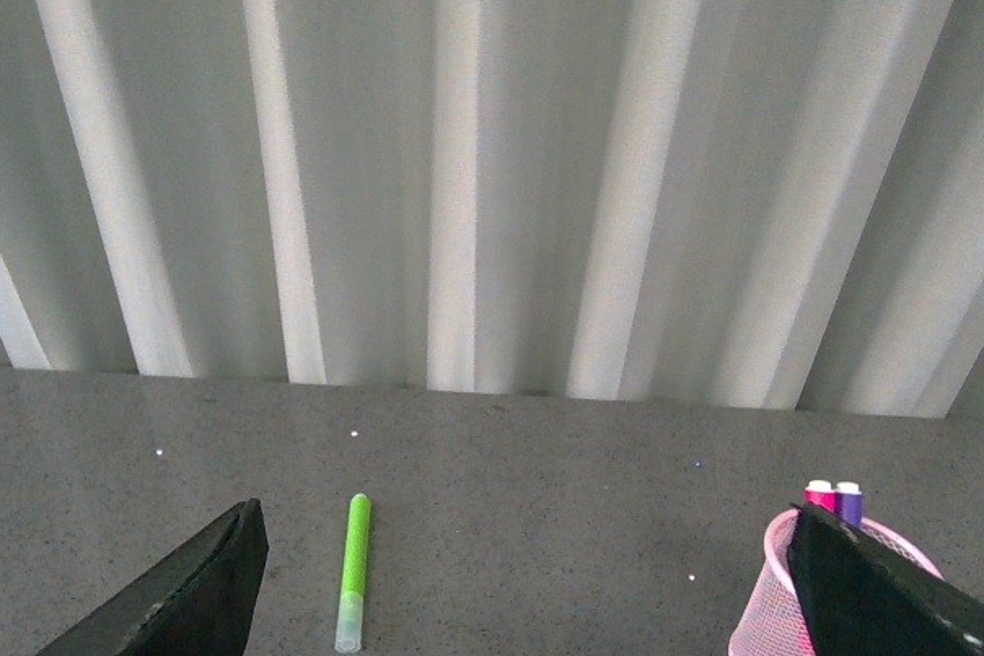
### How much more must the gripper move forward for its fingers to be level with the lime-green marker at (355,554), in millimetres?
262mm

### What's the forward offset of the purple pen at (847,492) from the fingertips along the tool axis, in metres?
0.212m

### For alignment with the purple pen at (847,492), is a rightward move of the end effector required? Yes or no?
yes

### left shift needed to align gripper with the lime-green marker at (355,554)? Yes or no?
yes

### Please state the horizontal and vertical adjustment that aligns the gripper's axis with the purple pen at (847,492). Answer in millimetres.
right: 211mm, down: 164mm

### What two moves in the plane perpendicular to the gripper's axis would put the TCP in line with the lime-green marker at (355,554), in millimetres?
left: 84mm, down: 259mm

